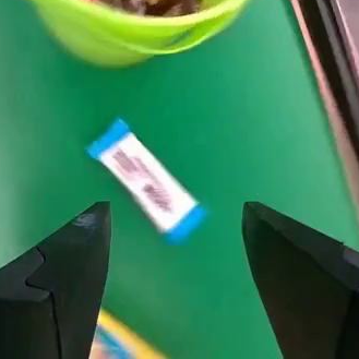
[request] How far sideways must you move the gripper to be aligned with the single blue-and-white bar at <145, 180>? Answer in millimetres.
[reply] 16 millimetres left
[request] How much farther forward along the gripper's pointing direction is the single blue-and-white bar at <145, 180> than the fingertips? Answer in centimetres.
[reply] About 13.6 centimetres
